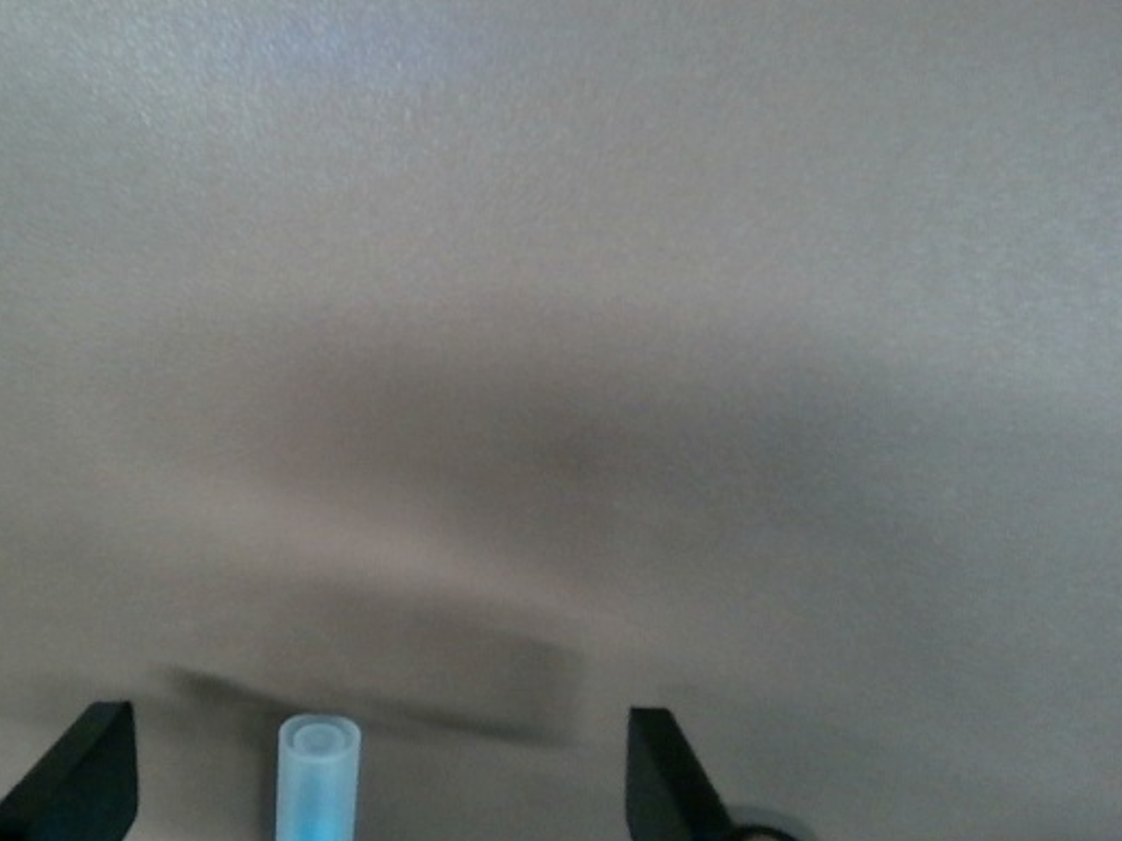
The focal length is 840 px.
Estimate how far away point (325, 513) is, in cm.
15.4
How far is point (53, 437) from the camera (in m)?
0.152
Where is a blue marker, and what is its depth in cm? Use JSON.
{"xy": [318, 746], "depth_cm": 16.3}
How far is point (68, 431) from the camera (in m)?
0.151
